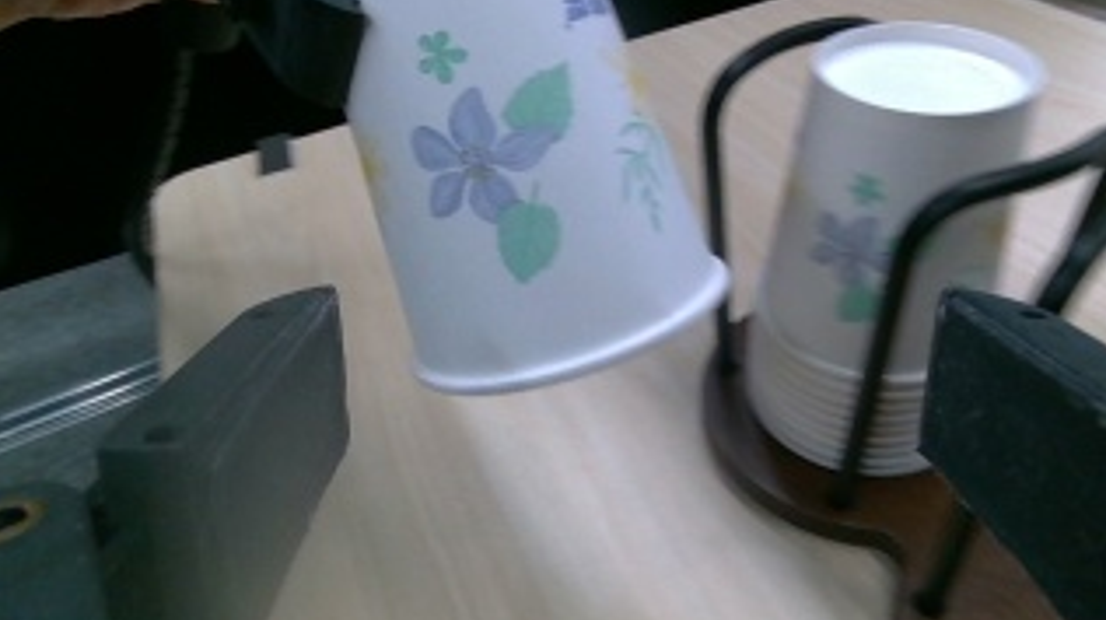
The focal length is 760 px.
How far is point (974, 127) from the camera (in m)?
0.17
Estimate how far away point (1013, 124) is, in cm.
17.4
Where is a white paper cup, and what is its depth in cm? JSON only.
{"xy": [554, 264], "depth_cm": 14.0}
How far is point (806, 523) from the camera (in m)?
0.24
